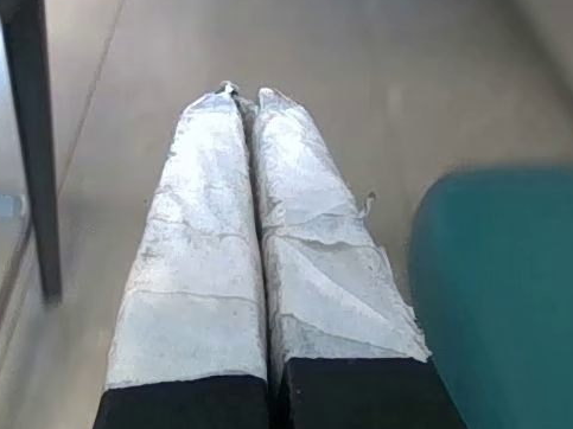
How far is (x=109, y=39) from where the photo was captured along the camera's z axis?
1.72 meters

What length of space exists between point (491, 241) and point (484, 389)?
9.1 centimetres

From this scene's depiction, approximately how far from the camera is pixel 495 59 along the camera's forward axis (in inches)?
73.60

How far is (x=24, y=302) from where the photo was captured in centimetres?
110.3

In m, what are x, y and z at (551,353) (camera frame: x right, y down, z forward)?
(0.109, 0.058, 0.348)

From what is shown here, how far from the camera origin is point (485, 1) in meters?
2.11

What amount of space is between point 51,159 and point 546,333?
72.0 centimetres

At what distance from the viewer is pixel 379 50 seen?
184.3 centimetres

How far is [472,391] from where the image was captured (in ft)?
1.15

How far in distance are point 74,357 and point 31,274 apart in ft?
0.57

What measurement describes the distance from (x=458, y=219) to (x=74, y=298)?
82.1cm

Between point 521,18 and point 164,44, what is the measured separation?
0.87 meters

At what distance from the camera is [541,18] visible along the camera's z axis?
180.0 cm

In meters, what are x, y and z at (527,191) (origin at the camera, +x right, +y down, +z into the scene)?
(0.128, -0.014, 0.441)

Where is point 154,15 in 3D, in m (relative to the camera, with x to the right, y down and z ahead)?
(-0.326, -0.488, 1.825)

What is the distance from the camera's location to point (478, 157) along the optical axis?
1566 millimetres

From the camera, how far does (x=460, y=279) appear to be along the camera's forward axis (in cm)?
39.5
